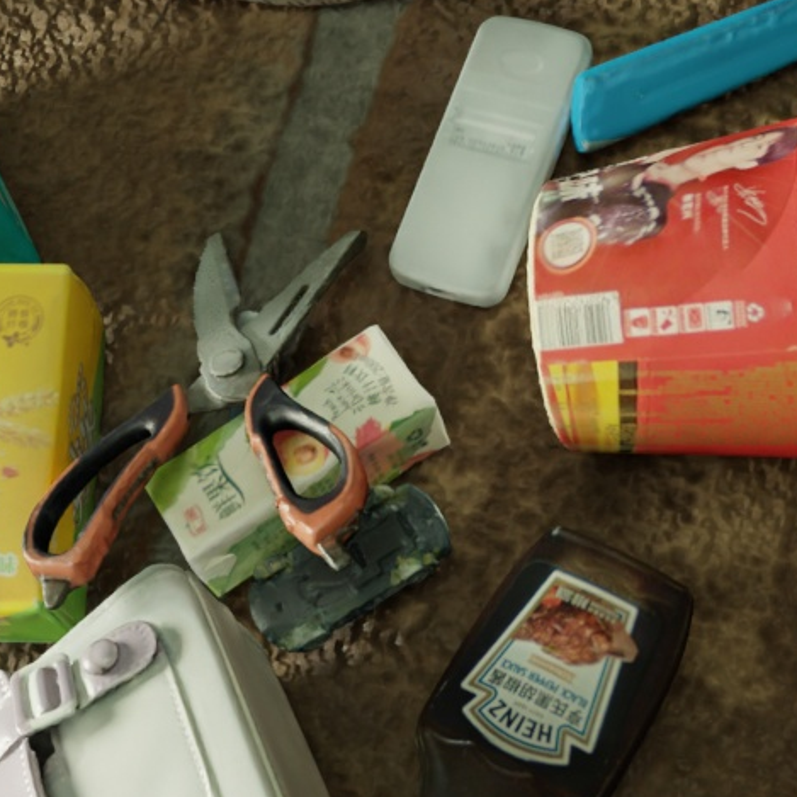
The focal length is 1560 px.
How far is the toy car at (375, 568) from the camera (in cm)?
65.6
